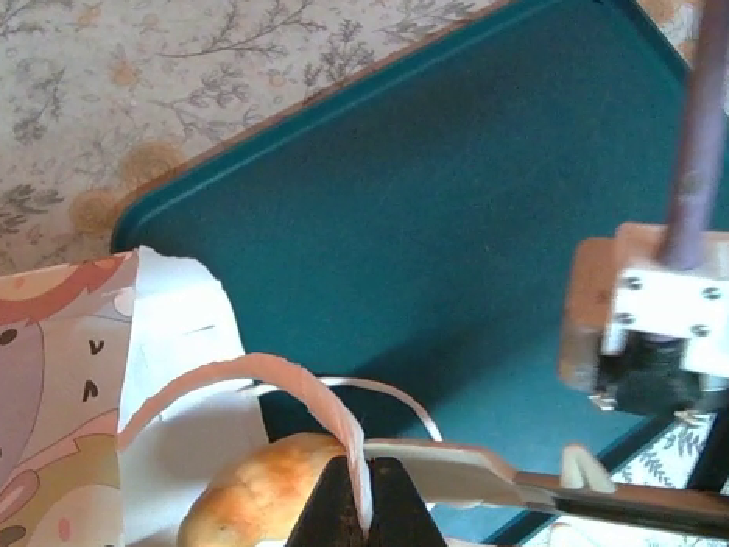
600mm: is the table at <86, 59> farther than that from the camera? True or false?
False
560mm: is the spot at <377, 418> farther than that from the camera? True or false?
False
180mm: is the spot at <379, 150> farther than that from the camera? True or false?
True
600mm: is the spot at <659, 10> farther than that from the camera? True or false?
False
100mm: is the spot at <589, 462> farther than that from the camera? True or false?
True
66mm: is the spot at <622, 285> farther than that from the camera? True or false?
True
